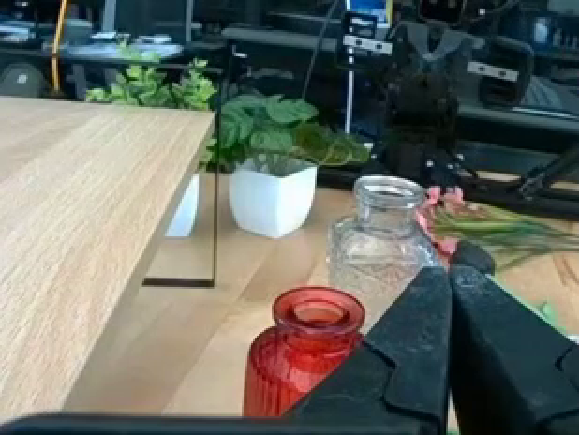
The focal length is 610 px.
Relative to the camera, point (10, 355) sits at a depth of 7.0 inches.
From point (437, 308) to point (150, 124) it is 14.4 inches.
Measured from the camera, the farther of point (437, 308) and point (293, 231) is point (293, 231).
